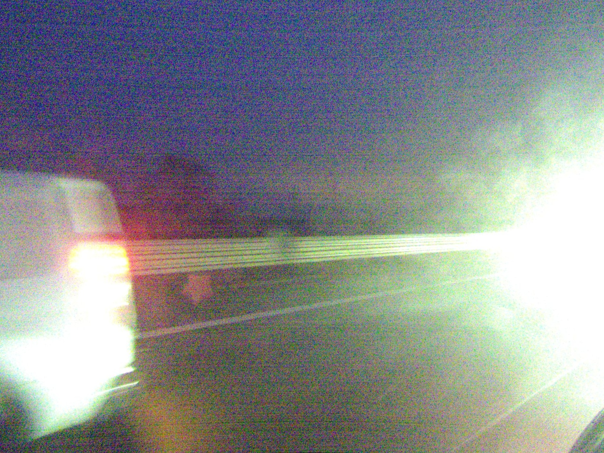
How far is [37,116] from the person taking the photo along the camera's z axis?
2172 mm

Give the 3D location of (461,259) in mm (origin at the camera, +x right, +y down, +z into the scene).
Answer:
(6621, 1318, 15256)

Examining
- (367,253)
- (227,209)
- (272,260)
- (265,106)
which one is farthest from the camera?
(227,209)

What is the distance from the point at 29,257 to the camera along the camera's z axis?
6.96ft

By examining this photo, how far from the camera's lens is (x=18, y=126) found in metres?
2.15

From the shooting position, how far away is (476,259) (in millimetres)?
15670

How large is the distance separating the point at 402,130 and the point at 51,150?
211 centimetres

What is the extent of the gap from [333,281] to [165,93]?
8.01 meters

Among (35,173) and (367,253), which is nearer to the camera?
(35,173)

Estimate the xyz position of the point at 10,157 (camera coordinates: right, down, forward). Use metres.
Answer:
(-1.63, -0.37, 2.15)

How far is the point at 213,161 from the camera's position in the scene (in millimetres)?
2808

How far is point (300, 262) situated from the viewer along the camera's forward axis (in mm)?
11177

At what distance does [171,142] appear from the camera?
260cm

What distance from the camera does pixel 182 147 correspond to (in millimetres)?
2653

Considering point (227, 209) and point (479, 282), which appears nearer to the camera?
point (479, 282)

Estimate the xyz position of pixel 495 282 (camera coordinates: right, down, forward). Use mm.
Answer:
(4920, 1366, 9382)

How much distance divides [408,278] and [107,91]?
897 cm

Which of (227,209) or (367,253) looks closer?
(367,253)

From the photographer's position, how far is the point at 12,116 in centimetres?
216

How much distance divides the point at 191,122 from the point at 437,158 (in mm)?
1772

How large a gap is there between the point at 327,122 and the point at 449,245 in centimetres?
1482

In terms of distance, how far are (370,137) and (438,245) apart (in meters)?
13.5

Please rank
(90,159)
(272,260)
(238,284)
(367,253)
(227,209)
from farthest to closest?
1. (227,209)
2. (367,253)
3. (272,260)
4. (238,284)
5. (90,159)
